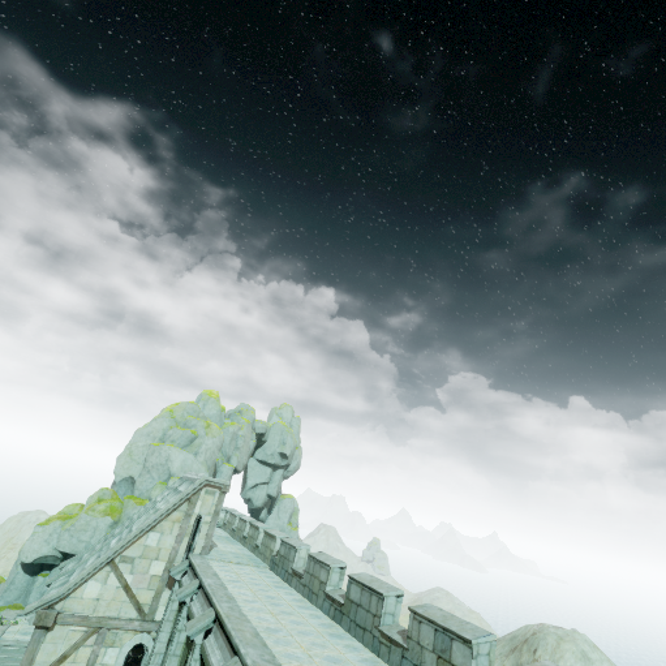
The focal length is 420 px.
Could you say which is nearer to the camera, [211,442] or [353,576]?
[353,576]

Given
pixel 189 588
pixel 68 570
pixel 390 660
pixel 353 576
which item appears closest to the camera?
pixel 390 660

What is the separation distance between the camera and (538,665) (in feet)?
22.7

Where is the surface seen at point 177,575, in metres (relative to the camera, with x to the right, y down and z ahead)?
(-6.55, 10.65, 18.25)

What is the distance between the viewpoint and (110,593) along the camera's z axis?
58.8 feet

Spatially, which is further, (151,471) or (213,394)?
(213,394)

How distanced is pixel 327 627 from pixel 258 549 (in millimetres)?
11196

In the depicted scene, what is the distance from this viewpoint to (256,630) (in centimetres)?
1042

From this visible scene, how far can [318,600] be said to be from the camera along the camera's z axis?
14.4 m

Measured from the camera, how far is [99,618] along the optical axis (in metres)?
17.5

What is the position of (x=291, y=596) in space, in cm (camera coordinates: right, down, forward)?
(-147, 993, 1533)

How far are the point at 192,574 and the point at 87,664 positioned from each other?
5.00 meters

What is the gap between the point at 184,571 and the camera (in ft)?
60.3

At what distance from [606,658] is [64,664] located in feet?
127

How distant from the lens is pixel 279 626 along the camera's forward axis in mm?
11531

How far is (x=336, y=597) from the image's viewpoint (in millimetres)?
13466

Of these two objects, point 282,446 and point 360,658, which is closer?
point 360,658

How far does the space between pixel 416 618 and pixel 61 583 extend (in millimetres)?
17378

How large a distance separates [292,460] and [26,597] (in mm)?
29299

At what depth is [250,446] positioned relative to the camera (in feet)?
157

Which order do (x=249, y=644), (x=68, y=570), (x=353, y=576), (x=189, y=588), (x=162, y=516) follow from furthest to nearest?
1. (x=68, y=570)
2. (x=162, y=516)
3. (x=189, y=588)
4. (x=353, y=576)
5. (x=249, y=644)

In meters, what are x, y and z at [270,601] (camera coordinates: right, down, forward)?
(-2.03, 9.21, 14.01)

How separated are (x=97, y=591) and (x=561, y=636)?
121 feet
